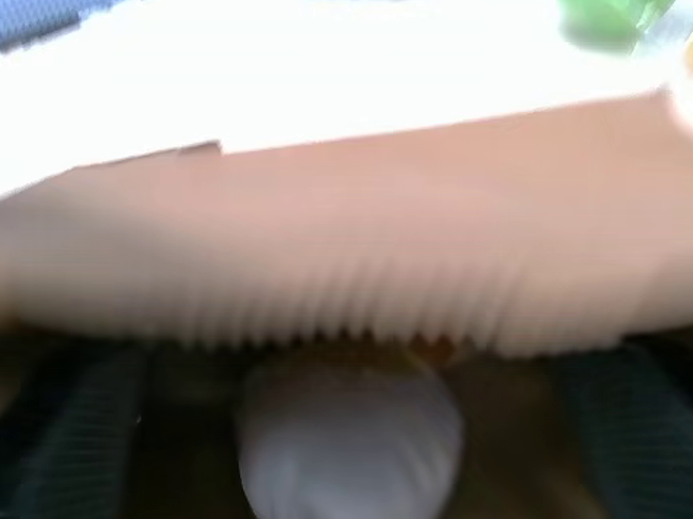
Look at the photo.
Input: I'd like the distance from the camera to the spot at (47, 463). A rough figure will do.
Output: 5 centimeters, roughly.
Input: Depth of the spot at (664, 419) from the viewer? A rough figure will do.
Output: About 7 centimeters from the camera.
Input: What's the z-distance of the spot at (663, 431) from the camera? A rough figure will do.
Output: It's 7 centimeters away.
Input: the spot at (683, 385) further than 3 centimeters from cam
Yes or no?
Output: Yes
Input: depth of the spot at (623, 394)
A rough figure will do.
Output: The camera is 7 centimeters from the spot at (623, 394).
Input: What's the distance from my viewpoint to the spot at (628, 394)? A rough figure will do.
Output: Maybe 7 centimeters.
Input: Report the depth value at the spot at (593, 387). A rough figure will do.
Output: I'd estimate 8 centimeters.
